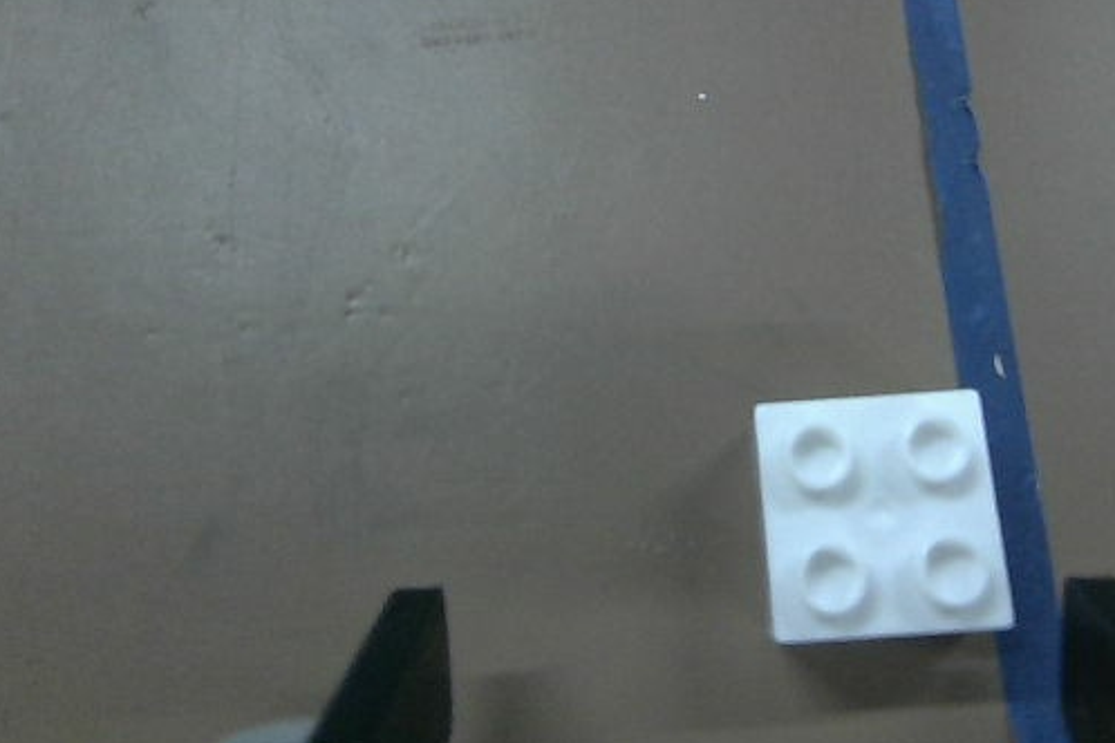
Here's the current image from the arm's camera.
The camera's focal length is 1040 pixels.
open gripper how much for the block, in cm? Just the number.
3.1
